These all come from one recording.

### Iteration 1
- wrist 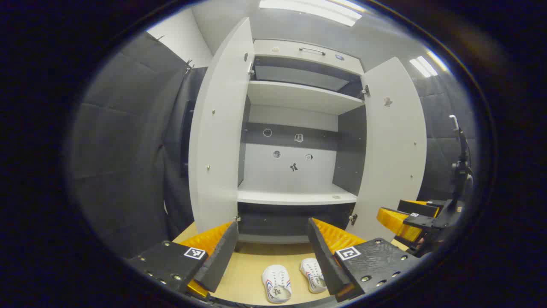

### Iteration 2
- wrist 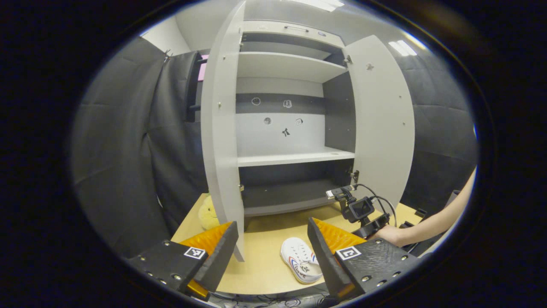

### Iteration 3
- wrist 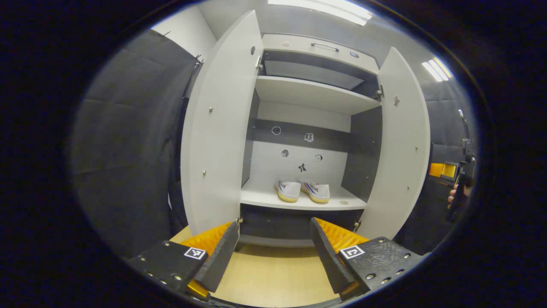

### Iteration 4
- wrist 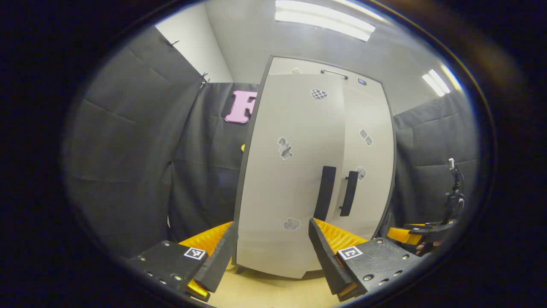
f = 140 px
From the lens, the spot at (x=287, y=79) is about 395 millimetres away.
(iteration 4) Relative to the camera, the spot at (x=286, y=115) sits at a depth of 377 millimetres.
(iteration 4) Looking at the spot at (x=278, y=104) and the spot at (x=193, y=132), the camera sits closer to the spot at (x=278, y=104).
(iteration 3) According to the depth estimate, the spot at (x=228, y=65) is 180 millimetres from the camera.
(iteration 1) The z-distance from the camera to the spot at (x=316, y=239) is 98 millimetres.
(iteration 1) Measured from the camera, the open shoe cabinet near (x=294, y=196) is 468 millimetres away.
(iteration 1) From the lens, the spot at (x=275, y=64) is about 495 millimetres away.
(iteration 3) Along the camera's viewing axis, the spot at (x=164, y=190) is 745 millimetres out.
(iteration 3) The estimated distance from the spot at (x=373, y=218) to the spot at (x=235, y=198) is 503 millimetres.
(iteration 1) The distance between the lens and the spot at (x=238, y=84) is 312 millimetres.
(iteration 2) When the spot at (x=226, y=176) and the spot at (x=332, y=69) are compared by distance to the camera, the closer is the spot at (x=226, y=176).
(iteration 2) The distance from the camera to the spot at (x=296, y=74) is 584 millimetres.
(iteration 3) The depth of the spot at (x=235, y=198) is 388 millimetres.
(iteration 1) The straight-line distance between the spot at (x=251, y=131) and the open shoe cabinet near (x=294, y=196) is 409 millimetres.
